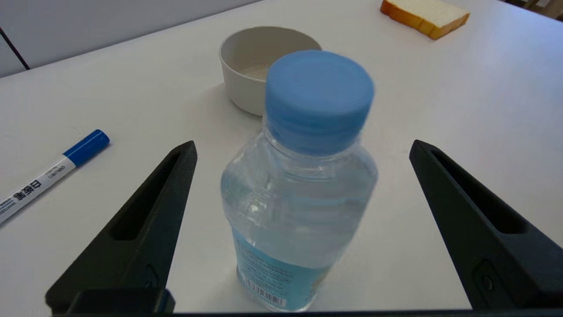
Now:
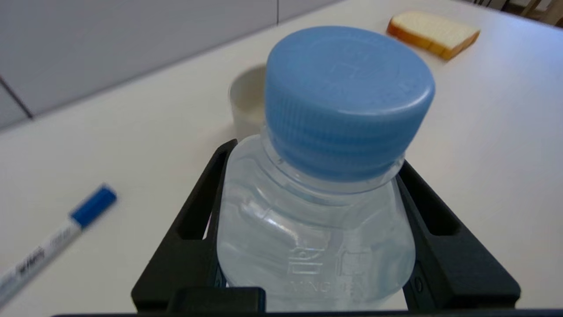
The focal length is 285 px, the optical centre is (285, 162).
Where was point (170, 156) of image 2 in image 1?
[162, 110]
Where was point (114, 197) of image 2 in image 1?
[107, 142]
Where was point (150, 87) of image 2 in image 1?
[146, 47]
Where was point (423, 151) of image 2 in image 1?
[402, 118]
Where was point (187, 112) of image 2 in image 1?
[181, 72]
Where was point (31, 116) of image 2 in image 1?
[29, 68]
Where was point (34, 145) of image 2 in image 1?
[30, 93]
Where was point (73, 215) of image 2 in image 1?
[68, 156]
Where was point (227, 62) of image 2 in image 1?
[222, 29]
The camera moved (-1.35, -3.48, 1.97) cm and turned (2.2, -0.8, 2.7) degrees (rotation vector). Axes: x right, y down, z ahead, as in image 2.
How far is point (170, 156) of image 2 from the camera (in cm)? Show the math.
Match in image 1: (162, 110)
Lens distortion: small
With the camera's turn undone = (162, 110) rotated by (-2.2, 0.8, -2.7) degrees = (165, 127)
Parallax in y = 127 − 156 = -29 px
Pixels from centre = 127 − 162 = -35 px
Depth = (focal length × move down − pixels from centre × move ahead) ÷ parallax = (285 × (-3.48) − (-35) × 1.97) ÷ (-29) = (-991.8 − (-68.95)) ÷ (-29) = -922.85 ÷ (-29) = 31.8 cm
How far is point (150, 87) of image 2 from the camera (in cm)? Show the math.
Match in image 1: (146, 47)
Lens distortion: small
With the camera's turn undone = (146, 47) rotated by (-2.2, 0.8, -2.7) degrees = (148, 67)
Parallax in y = 67 − 87 = -20 px
Pixels from centre = 67 − 162 = -95 px
Depth = (focal length × move down − pixels from centre × move ahead) ÷ parallax = (285 × (-3.48) − (-95) × 1.97) ÷ (-20) = (-991.8 − (-187.15)) ÷ (-20) = -804.65 ÷ (-20) = 40.2 cm
